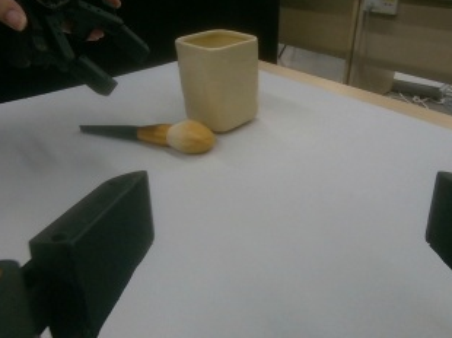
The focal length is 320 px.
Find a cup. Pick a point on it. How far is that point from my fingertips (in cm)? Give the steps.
Where the fingertips would meet: at (284, 181), depth ≈ 11.2 cm
Cup: at (217, 51), depth ≈ 35.1 cm
Ahead = object depth - fingertip depth = 35.1 - 11.2 = 23.9 cm
Right of the fingertips ≈ -5.4 cm
Down from the fingertips ≈ -13.0 cm
Distance = √(ahead² + right² + down²) = √(23.9² + (-5.4)² + (-13.0)²) = 27.7 cm
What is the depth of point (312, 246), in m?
0.259
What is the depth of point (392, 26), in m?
1.542
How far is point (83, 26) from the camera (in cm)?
34.9
